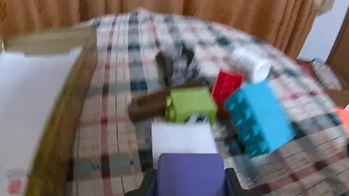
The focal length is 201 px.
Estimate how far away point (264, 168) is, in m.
0.18
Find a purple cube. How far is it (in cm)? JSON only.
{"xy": [191, 186], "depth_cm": 10.4}
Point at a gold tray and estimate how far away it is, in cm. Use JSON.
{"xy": [78, 93], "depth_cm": 18.3}
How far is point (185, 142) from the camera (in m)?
0.16
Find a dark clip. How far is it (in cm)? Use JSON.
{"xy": [174, 60], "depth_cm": 23.2}
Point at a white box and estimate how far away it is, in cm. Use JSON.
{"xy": [182, 138], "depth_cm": 16.4}
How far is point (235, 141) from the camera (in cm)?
19.6
